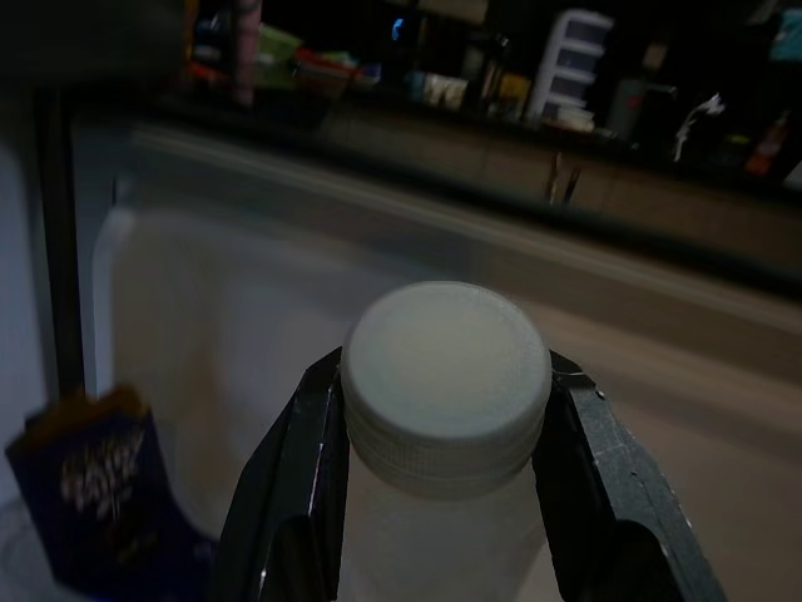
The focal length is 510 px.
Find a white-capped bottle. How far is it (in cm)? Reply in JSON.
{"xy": [445, 395], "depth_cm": 8.2}
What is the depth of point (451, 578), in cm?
11.5
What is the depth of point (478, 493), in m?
0.083
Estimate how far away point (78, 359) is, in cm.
21.5
